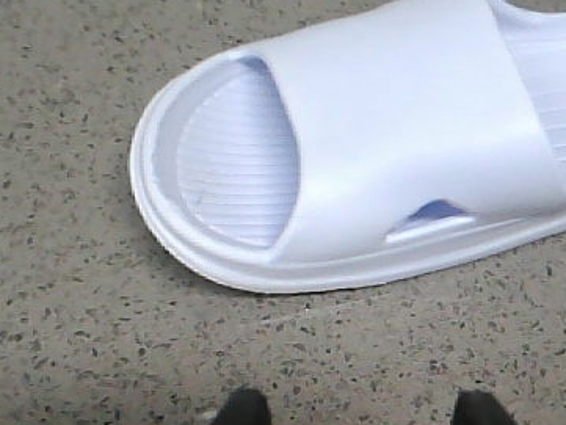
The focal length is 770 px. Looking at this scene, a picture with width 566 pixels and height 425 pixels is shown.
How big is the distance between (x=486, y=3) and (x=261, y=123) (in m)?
0.086

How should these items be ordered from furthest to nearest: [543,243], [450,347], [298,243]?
[543,243] → [450,347] → [298,243]

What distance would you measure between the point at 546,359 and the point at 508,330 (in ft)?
0.052

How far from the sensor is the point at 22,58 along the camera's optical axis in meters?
0.293

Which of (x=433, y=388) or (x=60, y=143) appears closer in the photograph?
(x=433, y=388)

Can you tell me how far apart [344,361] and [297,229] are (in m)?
0.049

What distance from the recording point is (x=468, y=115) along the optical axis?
0.232m

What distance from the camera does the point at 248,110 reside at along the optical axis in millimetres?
269

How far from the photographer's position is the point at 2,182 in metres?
0.269

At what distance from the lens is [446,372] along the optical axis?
0.820 feet

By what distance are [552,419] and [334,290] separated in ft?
0.273

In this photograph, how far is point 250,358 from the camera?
0.810 ft

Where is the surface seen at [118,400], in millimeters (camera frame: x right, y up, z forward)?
(-49, -56, 238)

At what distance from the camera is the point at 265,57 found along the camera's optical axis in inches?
10.14

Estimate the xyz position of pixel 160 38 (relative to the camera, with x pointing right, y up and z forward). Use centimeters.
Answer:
(-4.6, 6.6, 30.4)

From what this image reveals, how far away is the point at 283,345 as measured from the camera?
0.820 feet

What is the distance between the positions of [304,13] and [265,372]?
0.151 metres

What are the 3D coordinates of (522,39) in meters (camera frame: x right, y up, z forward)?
(0.089, 0.064, 0.281)

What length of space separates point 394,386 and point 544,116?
109 millimetres

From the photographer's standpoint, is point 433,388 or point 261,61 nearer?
point 433,388

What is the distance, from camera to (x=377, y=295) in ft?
0.857

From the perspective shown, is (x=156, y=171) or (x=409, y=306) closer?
(x=156, y=171)

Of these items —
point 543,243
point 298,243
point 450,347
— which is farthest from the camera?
point 543,243
